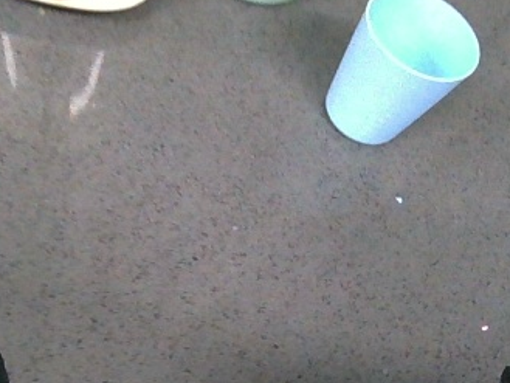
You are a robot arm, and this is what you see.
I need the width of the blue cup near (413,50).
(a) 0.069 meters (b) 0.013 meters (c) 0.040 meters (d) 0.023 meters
a
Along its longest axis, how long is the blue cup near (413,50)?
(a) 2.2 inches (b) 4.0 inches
b
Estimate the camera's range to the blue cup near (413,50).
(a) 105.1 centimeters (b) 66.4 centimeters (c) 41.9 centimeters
c
